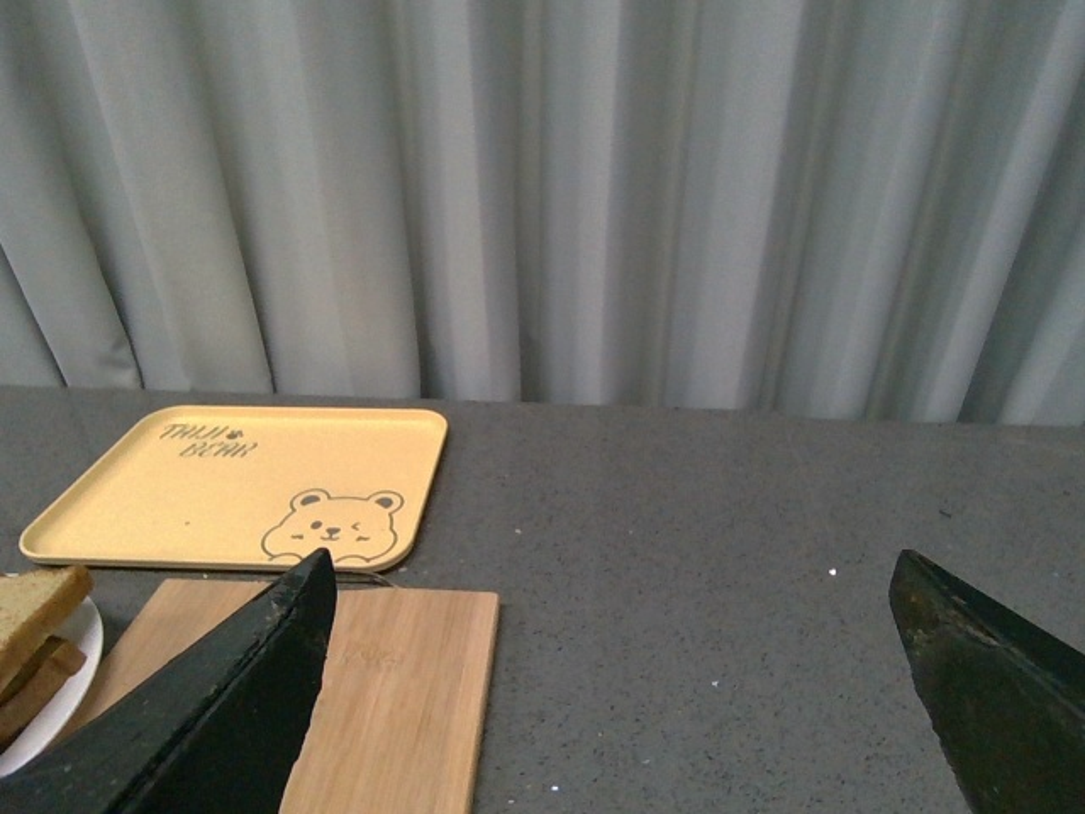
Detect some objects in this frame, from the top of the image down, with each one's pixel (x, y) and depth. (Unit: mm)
1. gray curtain: [850, 209]; 633 mm
2. yellow tray: [189, 485]; 590 mm
3. toasted bread slice: [34, 604]; 380 mm
4. white plate: [83, 626]; 422 mm
5. toasted bread slice: [56, 660]; 385 mm
6. wooden cutting board: [397, 719]; 370 mm

